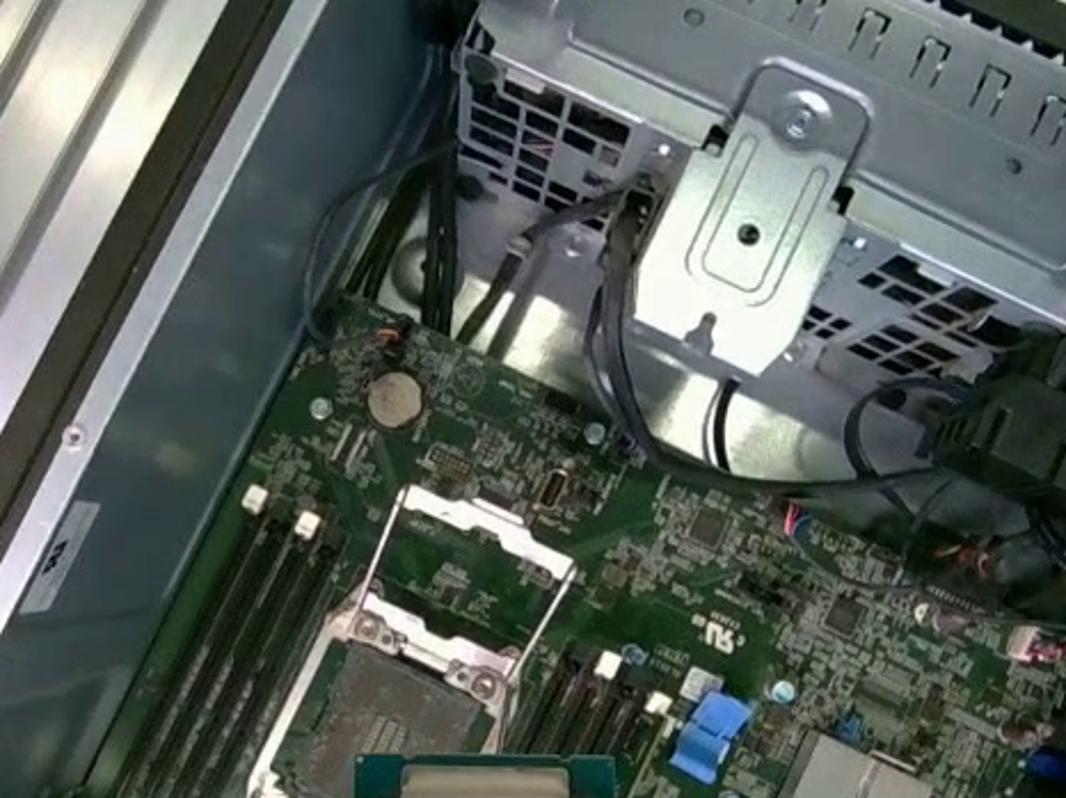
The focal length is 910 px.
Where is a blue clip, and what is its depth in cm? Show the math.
Pixel: (721, 716)
Edge pixels: (688, 776), (728, 698)
Size in the image = sqrt((728 - 688)^2 + (776 - 698)^2) = 88 px
True size: about 3.0 cm
Distance = focal length * true size / size in the image = 910 * 3.0 / 88 = 31.0 cm
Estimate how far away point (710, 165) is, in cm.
25.4
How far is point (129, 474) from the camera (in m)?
0.233
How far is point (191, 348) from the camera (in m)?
0.226
